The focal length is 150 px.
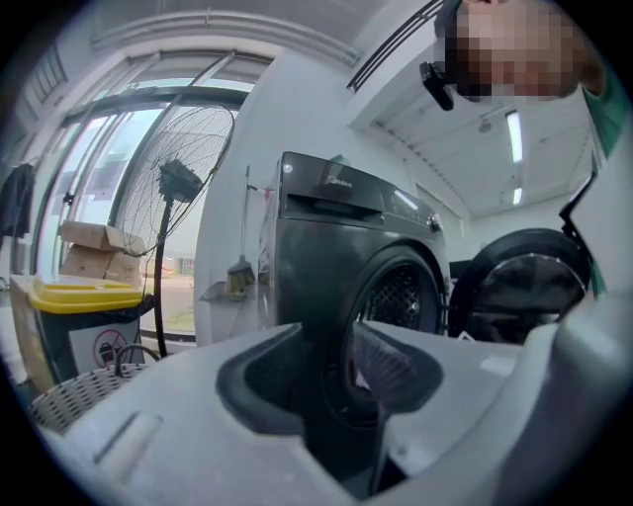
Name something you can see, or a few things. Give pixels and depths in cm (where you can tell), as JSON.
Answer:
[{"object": "door", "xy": [520, 287]}, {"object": "basket", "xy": [69, 394]}, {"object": "washer", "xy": [317, 237], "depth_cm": 21.1}, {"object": "yellow bin", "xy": [84, 296]}, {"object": "fan", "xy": [177, 178]}]

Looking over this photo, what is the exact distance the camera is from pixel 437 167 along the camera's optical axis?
2.285 meters

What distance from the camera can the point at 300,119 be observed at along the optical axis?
3.784 ft

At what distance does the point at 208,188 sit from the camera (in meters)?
0.753

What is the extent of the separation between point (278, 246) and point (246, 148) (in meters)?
1.141

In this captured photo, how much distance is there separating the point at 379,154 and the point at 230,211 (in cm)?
184.8

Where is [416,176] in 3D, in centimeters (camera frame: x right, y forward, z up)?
(162.9, 220.8, 131.1)

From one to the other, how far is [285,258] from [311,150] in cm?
132.0

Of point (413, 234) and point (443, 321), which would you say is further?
point (443, 321)

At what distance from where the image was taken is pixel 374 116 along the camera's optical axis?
1.316 m

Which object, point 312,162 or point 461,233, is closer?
point 312,162

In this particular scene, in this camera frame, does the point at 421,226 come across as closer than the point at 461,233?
Yes

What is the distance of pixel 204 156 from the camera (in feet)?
2.316

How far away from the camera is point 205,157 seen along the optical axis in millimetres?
703

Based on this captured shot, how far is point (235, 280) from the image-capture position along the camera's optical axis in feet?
2.014

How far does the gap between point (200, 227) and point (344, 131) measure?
66.99 inches

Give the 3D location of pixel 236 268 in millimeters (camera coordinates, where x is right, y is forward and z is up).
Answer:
(-407, 642, -81)

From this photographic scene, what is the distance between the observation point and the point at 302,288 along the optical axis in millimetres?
192
